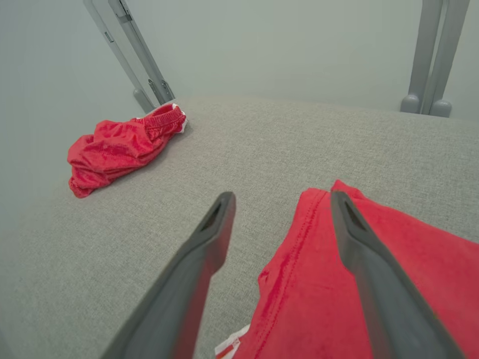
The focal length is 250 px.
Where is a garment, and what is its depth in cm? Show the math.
Pixel: (108, 153)
Edges: (72, 170), (182, 112)
Apparent size = √((182 - 72)² + (170 - 112)²) = 124 px
True size ≈ 18.7 cm
Distance from the camera = focal length · true size / apparent size = 250 · 18.7 / 124 = 37.7 cm
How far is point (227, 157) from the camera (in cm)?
34.4
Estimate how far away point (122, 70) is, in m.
0.99
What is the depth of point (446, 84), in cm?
54.3
